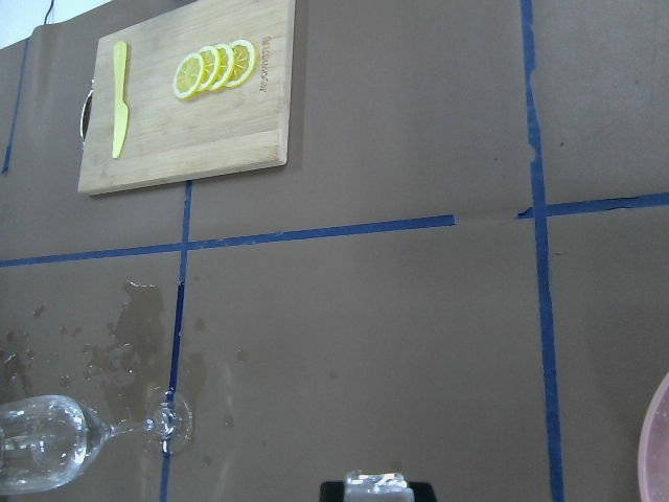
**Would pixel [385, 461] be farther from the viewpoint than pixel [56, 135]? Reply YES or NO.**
NO

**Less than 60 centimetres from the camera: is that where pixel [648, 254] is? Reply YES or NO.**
YES

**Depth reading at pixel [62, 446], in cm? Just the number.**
40.0

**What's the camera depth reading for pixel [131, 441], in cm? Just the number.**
56.0

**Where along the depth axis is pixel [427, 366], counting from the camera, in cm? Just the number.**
43.0

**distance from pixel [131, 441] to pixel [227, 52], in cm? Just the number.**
47.0

